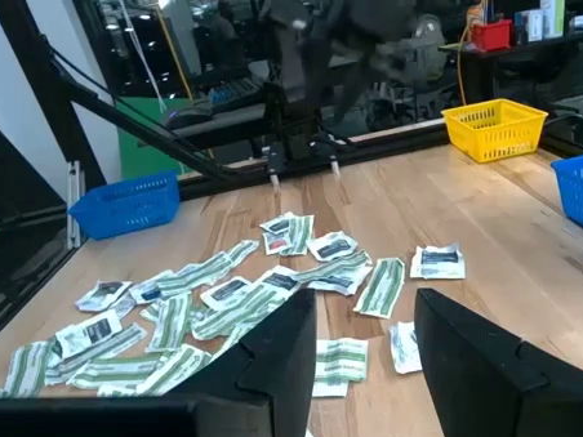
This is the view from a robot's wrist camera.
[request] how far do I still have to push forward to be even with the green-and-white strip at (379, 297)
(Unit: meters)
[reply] 0.237 m forward.
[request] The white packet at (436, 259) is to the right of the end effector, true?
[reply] Yes.
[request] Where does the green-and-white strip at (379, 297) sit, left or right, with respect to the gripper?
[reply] I'm going with right.
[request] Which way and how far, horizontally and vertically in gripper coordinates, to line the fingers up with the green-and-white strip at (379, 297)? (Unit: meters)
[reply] It's 0.034 m right and 0.130 m down in the gripper's frame.
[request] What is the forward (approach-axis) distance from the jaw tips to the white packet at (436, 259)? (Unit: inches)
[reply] It's 11.1 in.
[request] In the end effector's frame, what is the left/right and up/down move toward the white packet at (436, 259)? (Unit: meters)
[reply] To center the white packet at (436, 259) on the tool axis, the gripper moves 0.094 m right and 0.113 m down.
